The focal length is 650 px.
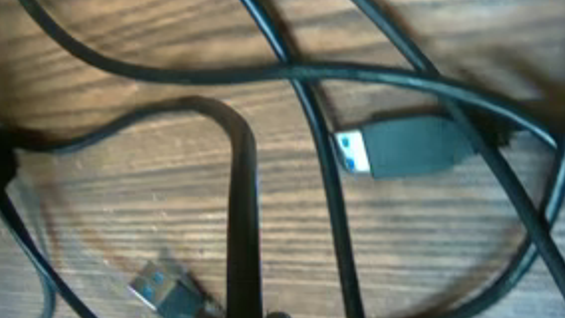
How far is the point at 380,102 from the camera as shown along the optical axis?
0.171 meters

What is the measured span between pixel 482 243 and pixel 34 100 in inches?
6.53

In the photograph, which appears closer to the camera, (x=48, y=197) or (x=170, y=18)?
(x=170, y=18)

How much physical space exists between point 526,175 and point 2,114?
19.5 cm

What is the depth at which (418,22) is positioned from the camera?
0.157m

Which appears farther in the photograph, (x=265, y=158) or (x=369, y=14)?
(x=265, y=158)

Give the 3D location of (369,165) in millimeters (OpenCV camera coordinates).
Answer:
(23, 2, 174)

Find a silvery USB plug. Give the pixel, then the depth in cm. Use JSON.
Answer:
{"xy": [160, 287], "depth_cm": 24.5}

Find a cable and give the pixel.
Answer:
[241, 209]

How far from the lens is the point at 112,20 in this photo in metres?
0.204

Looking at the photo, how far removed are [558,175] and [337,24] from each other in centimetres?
6.5

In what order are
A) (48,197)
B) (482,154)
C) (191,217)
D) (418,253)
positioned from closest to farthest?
(482,154) → (418,253) → (191,217) → (48,197)

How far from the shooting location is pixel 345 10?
0.165 meters

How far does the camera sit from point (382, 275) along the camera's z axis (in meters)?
0.196

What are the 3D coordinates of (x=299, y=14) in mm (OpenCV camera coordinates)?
(4, -39, 172)

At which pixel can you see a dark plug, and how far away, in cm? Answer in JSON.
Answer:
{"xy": [402, 146], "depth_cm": 16.8}

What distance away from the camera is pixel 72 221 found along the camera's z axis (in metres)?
0.260

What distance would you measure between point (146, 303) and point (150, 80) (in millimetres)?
97

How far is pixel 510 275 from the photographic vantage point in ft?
0.564

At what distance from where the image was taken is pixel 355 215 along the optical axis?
0.191 meters
